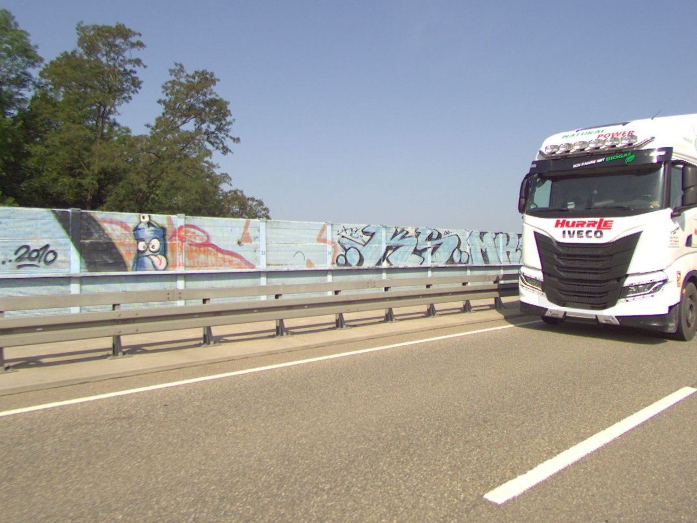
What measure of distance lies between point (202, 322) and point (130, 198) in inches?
1126

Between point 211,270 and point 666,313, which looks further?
point 211,270

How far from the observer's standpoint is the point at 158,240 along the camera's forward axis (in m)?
9.93

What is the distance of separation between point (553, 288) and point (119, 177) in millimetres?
29925

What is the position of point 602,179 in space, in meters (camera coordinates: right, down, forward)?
(5.26, -1.66, 11.37)

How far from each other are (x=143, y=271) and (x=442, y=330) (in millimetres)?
5584

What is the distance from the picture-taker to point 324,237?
12924 millimetres

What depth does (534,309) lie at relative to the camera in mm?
10292

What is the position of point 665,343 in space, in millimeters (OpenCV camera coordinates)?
(4995, 1251, 8824)

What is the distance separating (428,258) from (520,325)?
5.61m

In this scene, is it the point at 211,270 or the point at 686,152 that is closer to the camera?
the point at 686,152

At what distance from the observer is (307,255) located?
12554 millimetres

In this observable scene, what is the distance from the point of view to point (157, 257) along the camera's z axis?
993cm

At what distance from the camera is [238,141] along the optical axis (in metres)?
34.4

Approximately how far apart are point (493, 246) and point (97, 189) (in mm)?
22090

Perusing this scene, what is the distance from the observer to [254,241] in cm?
1148

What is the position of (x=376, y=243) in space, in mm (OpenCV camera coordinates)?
(733, -472, 14255)

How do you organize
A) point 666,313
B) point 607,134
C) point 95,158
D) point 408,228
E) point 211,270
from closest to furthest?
point 666,313
point 607,134
point 211,270
point 408,228
point 95,158

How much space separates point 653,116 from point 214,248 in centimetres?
879

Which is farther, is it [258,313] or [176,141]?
[176,141]

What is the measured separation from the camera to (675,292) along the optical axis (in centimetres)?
881

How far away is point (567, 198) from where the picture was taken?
11.1 m

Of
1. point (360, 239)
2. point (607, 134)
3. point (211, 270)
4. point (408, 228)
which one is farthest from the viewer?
point (408, 228)
